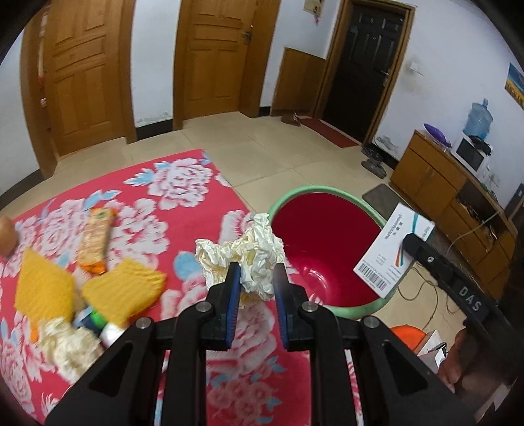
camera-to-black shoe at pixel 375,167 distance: 168.1 cm.
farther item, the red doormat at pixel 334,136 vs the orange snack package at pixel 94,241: The red doormat.
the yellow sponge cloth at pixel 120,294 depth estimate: 14.2 cm.
